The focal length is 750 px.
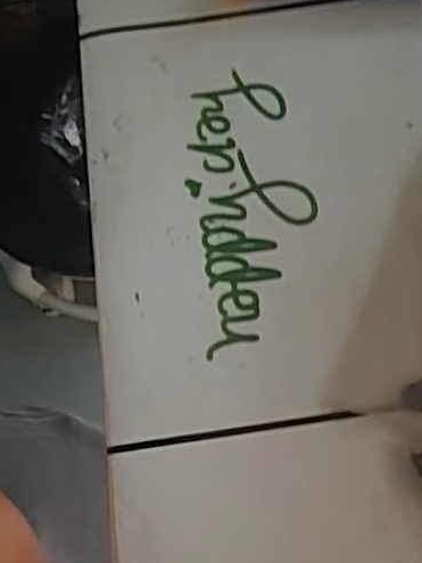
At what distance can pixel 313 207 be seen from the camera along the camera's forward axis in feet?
0.66

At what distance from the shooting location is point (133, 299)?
19.8 centimetres

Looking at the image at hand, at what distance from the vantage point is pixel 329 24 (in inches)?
8.41

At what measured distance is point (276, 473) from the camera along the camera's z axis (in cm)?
18.4

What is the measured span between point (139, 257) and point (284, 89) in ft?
0.21

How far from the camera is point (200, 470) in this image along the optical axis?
0.19 meters

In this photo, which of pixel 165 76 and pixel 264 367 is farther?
pixel 165 76

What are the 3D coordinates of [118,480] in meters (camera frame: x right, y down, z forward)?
(-0.022, 0.048, 0.188)

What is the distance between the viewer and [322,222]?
198mm

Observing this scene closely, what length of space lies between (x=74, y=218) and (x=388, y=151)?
1.946ft

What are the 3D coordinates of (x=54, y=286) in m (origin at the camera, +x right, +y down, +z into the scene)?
(-0.181, 0.004, 0.889)

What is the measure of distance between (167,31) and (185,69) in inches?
0.58

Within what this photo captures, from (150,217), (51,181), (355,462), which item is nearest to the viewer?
(355,462)

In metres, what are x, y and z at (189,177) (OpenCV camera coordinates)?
(-0.006, -0.029, 0.206)

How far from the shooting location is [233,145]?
0.679 ft

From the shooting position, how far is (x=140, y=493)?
0.19 metres

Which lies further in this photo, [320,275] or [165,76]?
[165,76]

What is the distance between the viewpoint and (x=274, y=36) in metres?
0.21

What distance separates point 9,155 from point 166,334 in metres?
0.60

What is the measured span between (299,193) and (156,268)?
4.4cm

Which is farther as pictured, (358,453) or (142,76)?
(142,76)

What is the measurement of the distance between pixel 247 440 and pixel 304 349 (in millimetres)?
27

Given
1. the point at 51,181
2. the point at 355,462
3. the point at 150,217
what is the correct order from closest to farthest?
1. the point at 355,462
2. the point at 150,217
3. the point at 51,181
